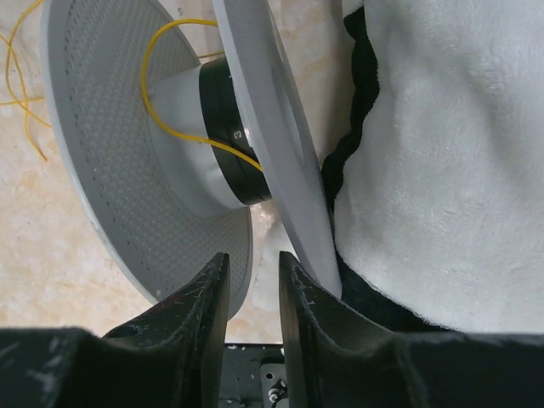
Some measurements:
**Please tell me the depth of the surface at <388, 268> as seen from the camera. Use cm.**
18.3

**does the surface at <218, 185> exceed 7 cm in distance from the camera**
Yes.

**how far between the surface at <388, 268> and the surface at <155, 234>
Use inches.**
4.4

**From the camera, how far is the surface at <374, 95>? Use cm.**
23.3

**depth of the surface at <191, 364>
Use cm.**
6.8

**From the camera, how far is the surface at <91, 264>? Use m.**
0.365

